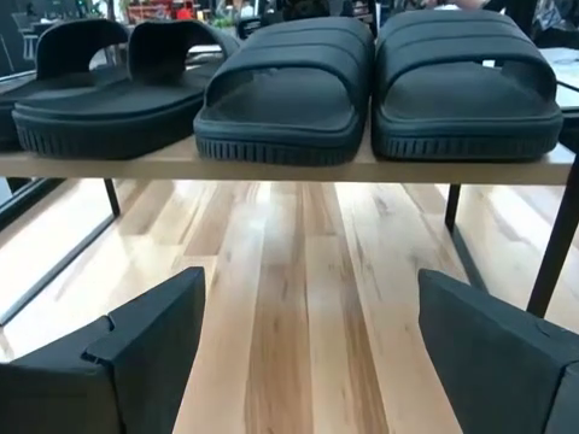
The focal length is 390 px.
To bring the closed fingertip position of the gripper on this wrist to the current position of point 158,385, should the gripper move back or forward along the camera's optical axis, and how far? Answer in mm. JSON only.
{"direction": "back", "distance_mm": 35}

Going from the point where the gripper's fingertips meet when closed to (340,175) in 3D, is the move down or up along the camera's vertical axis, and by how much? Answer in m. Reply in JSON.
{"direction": "up", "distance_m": 0.042}

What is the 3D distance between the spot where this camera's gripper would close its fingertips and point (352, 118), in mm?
118

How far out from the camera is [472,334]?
8.1cm

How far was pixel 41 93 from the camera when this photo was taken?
0.28 metres

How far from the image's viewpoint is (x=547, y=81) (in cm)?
20.6

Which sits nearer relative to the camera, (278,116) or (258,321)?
(278,116)

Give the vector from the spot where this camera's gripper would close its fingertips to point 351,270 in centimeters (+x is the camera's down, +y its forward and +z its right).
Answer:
(3.0, 26.0, 5.0)

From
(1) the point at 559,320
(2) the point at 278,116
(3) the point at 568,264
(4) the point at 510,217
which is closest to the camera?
(2) the point at 278,116

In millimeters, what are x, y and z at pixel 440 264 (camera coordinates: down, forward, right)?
(45, 372, 143)

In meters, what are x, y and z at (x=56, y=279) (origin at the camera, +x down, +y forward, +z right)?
(0.060, 0.373, -0.228)

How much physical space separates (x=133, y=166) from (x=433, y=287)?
0.619 feet

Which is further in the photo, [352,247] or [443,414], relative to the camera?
[352,247]

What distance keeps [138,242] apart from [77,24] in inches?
8.56

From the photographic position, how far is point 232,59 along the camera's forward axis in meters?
0.23

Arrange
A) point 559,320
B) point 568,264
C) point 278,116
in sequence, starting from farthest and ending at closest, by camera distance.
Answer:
point 568,264, point 559,320, point 278,116

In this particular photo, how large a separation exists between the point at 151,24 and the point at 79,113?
14.3 centimetres

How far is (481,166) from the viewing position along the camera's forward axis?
0.20m

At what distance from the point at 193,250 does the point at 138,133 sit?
20.5 centimetres

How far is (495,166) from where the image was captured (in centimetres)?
20.0

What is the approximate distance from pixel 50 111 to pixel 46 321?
0.20 metres

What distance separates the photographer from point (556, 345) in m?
0.07

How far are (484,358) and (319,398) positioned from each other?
0.20 metres

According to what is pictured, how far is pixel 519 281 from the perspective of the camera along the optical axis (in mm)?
345

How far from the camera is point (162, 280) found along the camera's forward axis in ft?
1.20

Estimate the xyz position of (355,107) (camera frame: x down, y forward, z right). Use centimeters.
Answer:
(-5.8, 20.7, 3.4)

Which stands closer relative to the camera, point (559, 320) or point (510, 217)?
point (559, 320)
